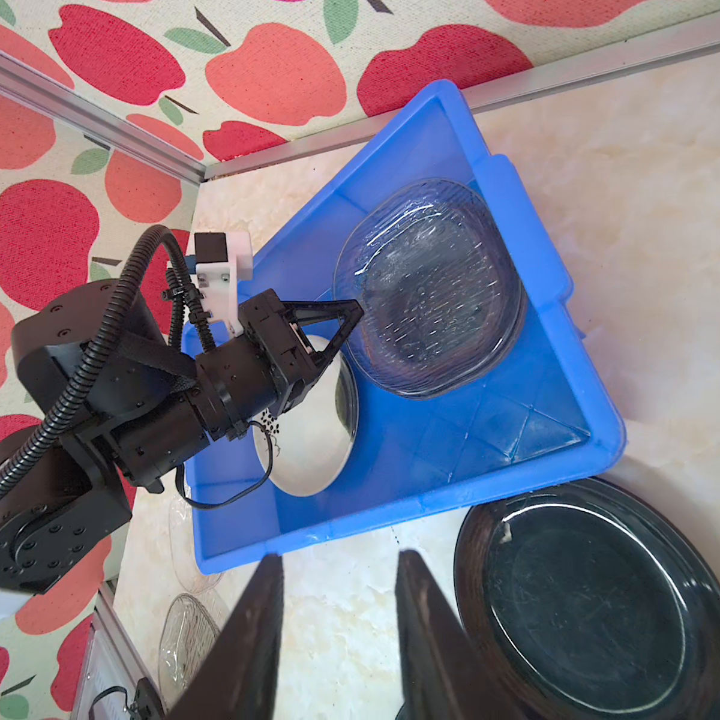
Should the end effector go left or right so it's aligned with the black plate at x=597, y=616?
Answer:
Right
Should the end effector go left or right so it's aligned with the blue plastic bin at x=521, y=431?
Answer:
Right
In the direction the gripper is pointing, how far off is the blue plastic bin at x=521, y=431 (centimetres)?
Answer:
17.0 centimeters
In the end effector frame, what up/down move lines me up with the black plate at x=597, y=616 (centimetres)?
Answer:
Down 16.2 centimeters
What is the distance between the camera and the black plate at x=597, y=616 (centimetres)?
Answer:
24.6 centimeters
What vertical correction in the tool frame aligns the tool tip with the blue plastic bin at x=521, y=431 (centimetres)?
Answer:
Down 9.5 centimeters
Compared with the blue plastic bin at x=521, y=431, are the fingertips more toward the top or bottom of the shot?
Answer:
Bottom
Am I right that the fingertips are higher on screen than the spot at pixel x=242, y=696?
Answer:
Yes
